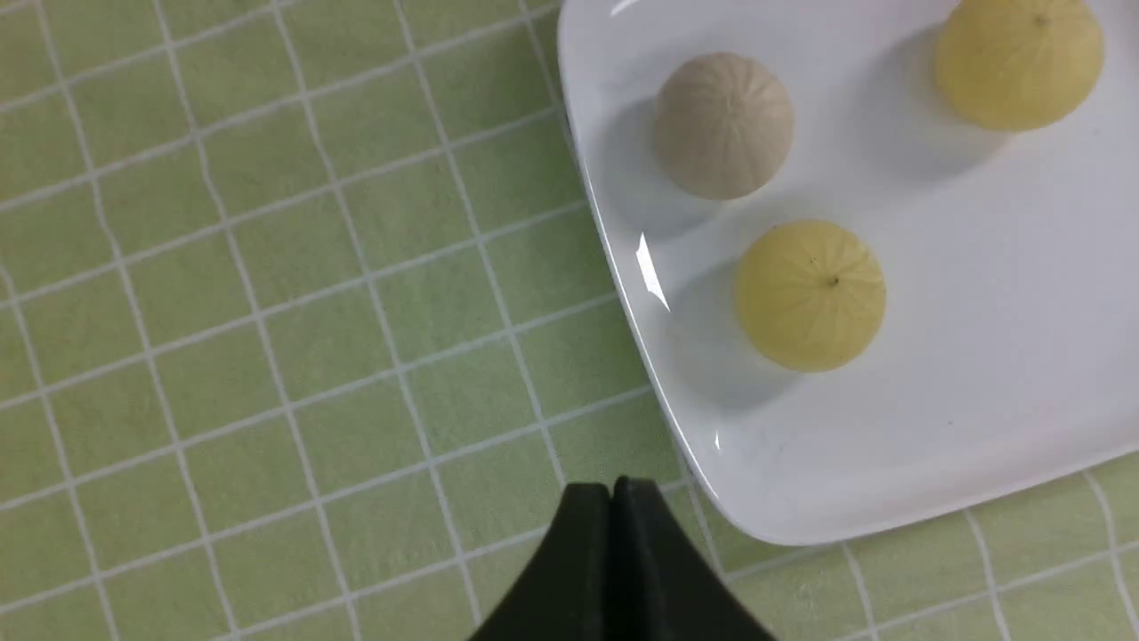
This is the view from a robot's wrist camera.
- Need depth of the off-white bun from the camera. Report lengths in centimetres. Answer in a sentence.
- It's 27.8 centimeters away.
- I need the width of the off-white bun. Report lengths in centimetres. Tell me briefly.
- About 5.0 centimeters across.
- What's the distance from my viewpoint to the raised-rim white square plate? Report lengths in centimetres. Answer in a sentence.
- I'd estimate 30.6 centimeters.
